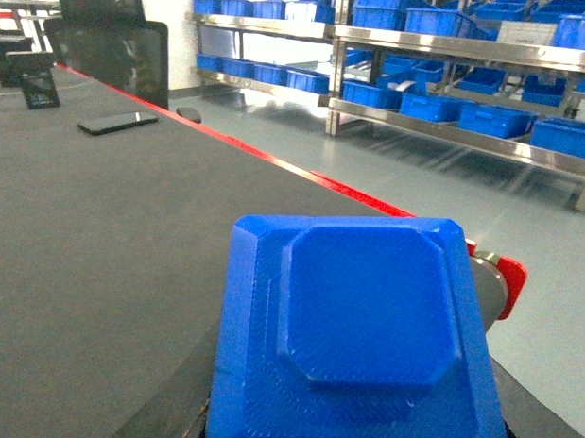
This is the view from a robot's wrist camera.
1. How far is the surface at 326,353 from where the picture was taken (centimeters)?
6.1 centimeters
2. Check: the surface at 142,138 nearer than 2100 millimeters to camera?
yes
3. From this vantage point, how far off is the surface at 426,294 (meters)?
0.065 meters
